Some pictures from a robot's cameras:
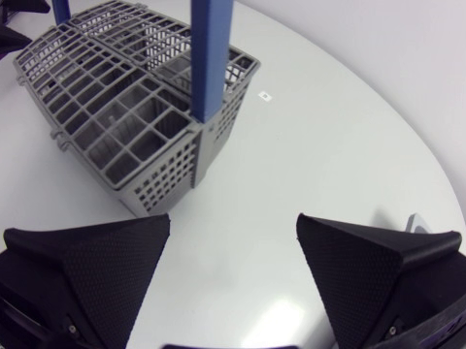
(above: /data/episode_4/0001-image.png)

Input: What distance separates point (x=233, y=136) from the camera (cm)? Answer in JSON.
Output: {"result_cm": 27.1}
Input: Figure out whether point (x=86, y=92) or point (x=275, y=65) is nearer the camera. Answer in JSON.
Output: {"result": "point (x=86, y=92)"}
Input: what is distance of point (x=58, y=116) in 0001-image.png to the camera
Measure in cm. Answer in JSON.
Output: {"result_cm": 10.9}
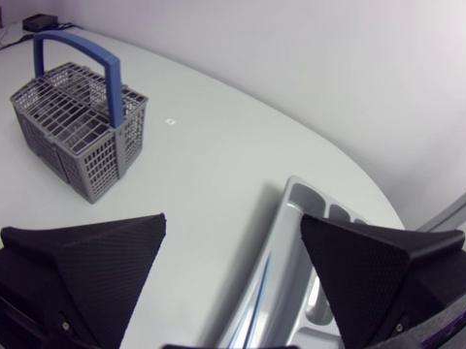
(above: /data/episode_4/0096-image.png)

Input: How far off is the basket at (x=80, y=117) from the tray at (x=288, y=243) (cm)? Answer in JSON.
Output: {"result_cm": 38.1}
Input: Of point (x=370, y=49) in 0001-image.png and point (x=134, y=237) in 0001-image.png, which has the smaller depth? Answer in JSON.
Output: {"result": "point (x=134, y=237) in 0001-image.png"}
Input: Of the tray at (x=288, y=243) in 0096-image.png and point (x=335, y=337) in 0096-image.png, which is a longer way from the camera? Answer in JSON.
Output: {"result": "tray at (x=288, y=243) in 0096-image.png"}
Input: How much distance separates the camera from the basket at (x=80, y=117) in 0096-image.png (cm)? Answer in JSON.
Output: {"result_cm": 23.1}
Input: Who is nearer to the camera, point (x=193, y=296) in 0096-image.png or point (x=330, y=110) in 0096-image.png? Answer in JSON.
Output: {"result": "point (x=193, y=296) in 0096-image.png"}
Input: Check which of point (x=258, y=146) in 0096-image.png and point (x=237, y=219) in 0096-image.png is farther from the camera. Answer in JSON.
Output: {"result": "point (x=258, y=146) in 0096-image.png"}
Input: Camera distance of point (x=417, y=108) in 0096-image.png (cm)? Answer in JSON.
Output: {"result_cm": 46.3}
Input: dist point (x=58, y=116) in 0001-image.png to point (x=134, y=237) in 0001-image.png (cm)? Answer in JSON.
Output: {"result_cm": 10.8}
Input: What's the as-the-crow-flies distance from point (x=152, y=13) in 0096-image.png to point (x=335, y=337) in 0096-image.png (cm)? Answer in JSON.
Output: {"result_cm": 94.1}
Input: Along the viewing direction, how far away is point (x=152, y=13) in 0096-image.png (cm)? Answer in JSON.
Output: {"result_cm": 54.7}
